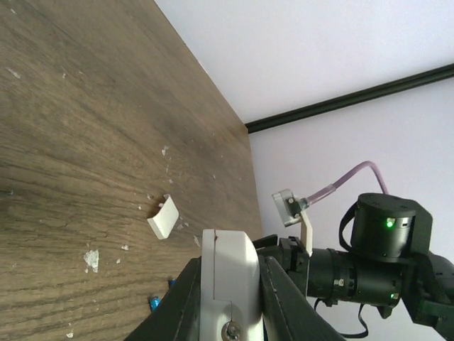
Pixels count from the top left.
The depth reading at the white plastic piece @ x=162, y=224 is 34.4 centimetres.
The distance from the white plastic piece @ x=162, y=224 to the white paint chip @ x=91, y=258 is 10.7 centimetres.
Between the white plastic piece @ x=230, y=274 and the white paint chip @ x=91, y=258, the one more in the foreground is the white plastic piece.
